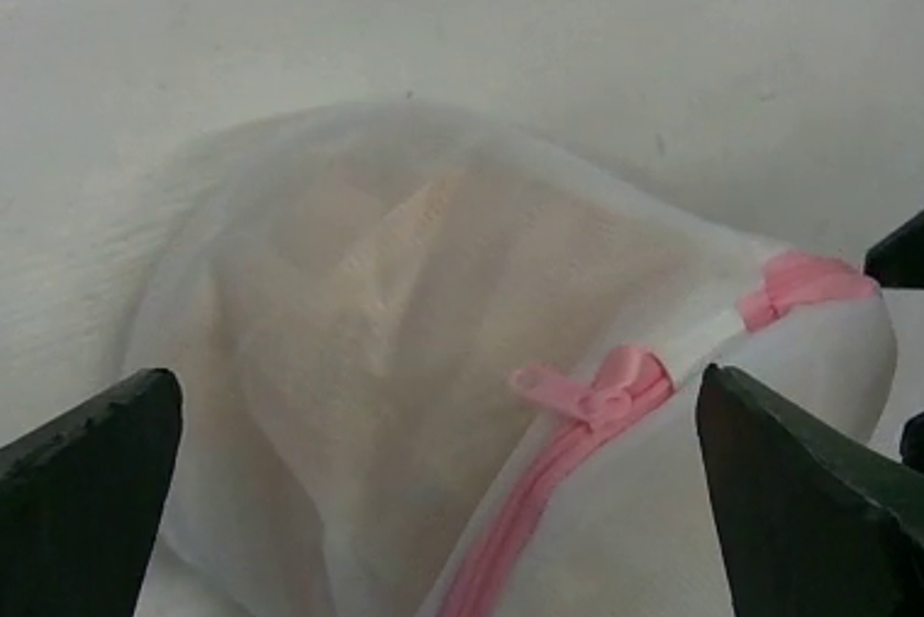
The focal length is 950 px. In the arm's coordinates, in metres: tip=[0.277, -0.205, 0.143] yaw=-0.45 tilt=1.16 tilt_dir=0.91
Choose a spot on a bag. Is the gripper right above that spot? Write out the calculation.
Bag: at (442, 335)
Where the gripper would land: (323, 407)
Error right in the image ≈ 0.023 m
Error up in the image ≈ 0.015 m
Image right, in the arm's axes = (cos(yaw), sin(yaw)) = (cos(-0.45), sin(-0.45)) = (0.900, -0.435)
Image up, in the arm's axes = (-sin(yaw), cos(yaw)) = (0.435, 0.900)
Move = error right × image right + error up × image up = 0.023 × (0.900, -0.435) + 0.015 × (0.435, 0.900) = (0.027, 0.003) m
New position = tip + move = (0.277, -0.205) + (0.027, 0.003) = (0.304, -0.202) m
Length of the move = √(0.027² + 0.003²) = 0.027 m
Lined up (within 0.02 m)? 0.027 ≥ 0.02, so no
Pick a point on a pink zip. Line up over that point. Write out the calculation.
Pink zip: at (630, 384)
Where the gripper would land: (323, 407)
Error right in the image ≈ 0.049 m
Error up in the image ≈ 0.002 m
Image right, in the arm's axes = (cos(yaw), sin(yaw)) = (cos(-0.45), sin(-0.45)) = (0.900, -0.435)
Image up, in the arm's axes = (-sin(yaw), cos(yaw)) = (0.435, 0.900)
Move = error right × image right + error up × image up = 0.049 × (0.900, -0.435) + 0.002 × (0.435, 0.900) = (0.045, -0.020) m
New position = tip + move = (0.277, -0.205) + (0.045, -0.020) = (0.322, -0.225) m
Length of the move = √(0.045² + (-0.020)²) = 0.049 m
Already lined up (within 0.02 m)? 0.049 ≥ 0.02, so no
